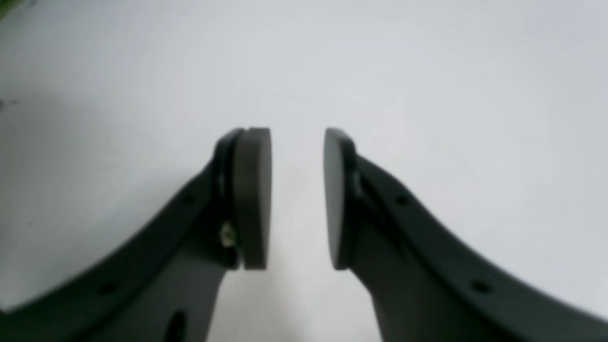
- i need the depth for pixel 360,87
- Roughly 188 millimetres
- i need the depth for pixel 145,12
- Roughly 245 millimetres
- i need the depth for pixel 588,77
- Roughly 170 millimetres
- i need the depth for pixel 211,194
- Roughly 83 millimetres
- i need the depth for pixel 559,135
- Roughly 160 millimetres
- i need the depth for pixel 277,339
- Roughly 141 millimetres
